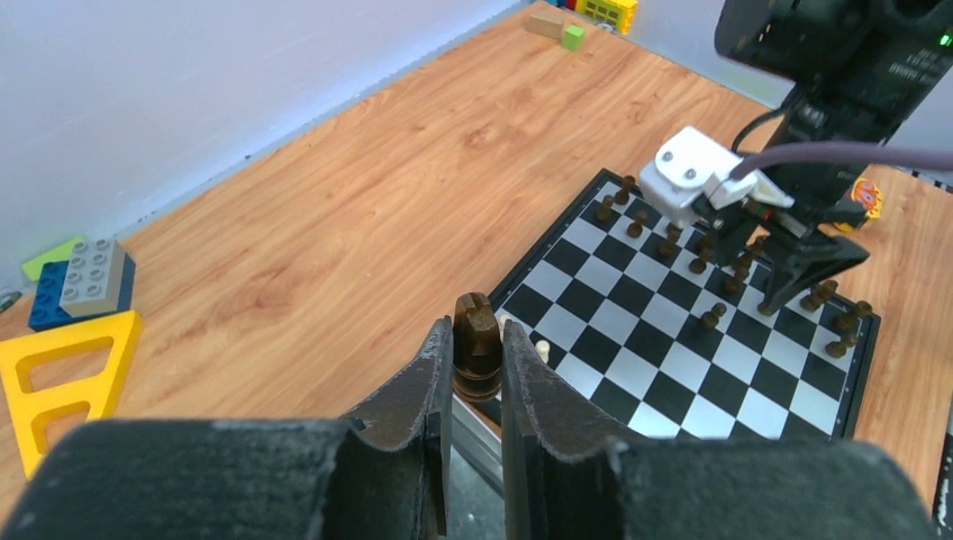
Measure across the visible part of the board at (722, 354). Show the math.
Physical size ≈ 31.4 cm
Endpoints: (530, 251), (854, 426)
Size in pixels = √((854 - 530)² + (426 - 251)²) = 368 px
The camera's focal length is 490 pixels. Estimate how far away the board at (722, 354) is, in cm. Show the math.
Distance = focal length × physical size / size in pixels = 490 × 31.4 / 368 = 41.8 cm
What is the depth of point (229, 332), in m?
0.42
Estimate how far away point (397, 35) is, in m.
0.64
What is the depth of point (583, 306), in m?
0.45
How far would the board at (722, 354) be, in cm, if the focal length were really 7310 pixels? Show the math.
Distance = focal length × physical size / size in pixels = 7310 × 31.4 / 368 = 623.7 cm
